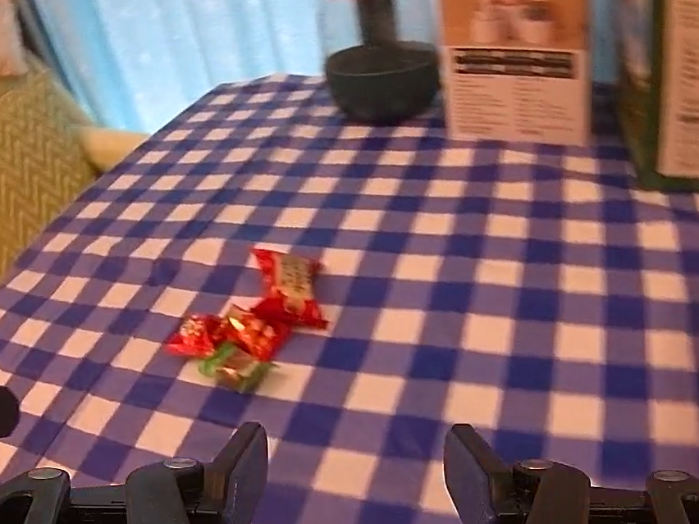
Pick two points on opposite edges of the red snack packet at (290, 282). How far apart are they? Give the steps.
Actual size ≈ 4.6 cm
Edges: (290, 254), (290, 324)
Apparent size = 324 − 254 = 70 px
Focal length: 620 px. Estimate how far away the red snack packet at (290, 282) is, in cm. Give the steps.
Distance from the camera = focal length × actual size / apparent size = 620 × 4.6 / 70 = 40.7 cm
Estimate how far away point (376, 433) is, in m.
0.32
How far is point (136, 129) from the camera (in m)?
1.38
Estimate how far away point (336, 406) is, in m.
0.34
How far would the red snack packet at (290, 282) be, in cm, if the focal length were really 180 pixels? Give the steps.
Distance from the camera = focal length × actual size / apparent size = 180 × 4.6 / 70 = 11.8 cm
